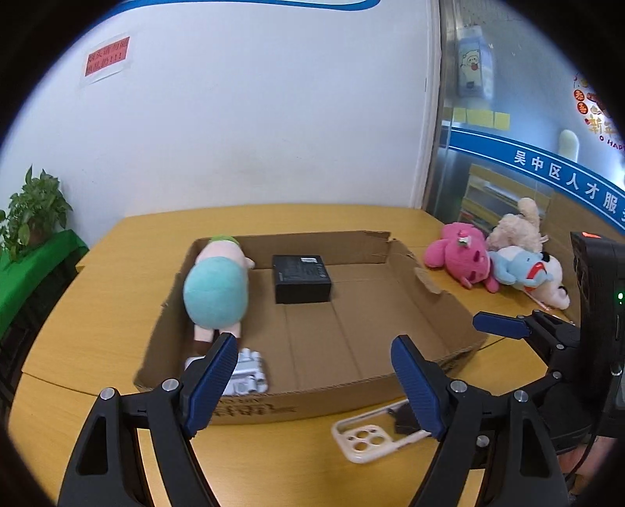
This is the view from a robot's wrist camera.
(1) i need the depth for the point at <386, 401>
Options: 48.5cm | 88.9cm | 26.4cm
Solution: 26.4cm
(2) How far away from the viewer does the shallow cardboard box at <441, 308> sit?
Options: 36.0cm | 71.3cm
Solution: 36.0cm
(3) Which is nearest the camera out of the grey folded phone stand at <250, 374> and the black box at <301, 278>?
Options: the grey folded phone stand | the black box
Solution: the grey folded phone stand
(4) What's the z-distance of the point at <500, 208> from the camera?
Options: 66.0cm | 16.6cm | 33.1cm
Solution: 66.0cm
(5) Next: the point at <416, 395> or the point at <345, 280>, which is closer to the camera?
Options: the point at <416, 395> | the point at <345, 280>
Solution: the point at <416, 395>
